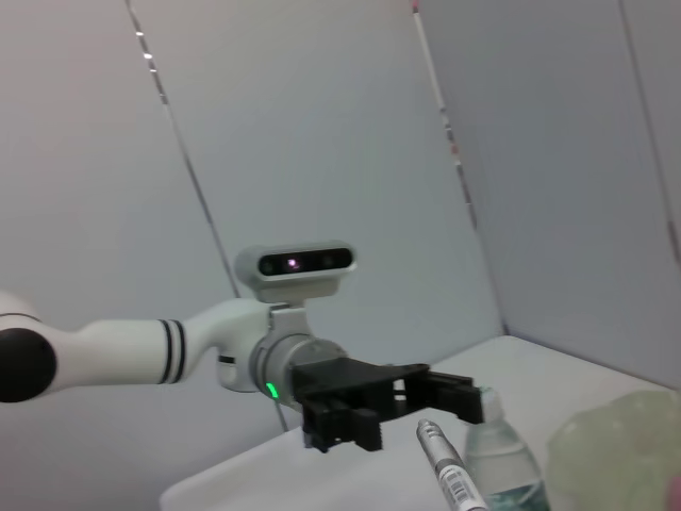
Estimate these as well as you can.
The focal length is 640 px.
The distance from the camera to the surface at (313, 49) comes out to 0.946m.
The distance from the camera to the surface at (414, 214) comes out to 1.020m.
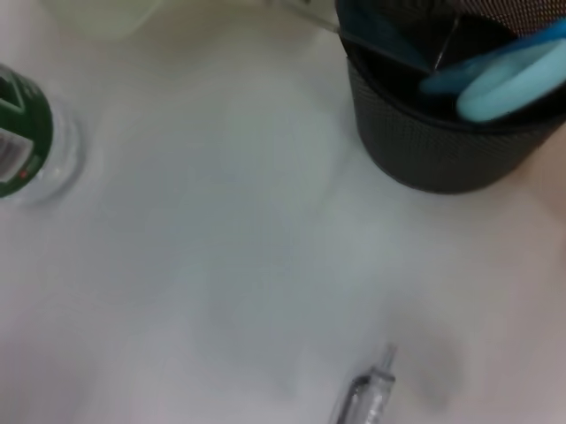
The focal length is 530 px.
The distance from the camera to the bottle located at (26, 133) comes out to 0.220m.
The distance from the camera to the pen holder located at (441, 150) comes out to 0.162m.
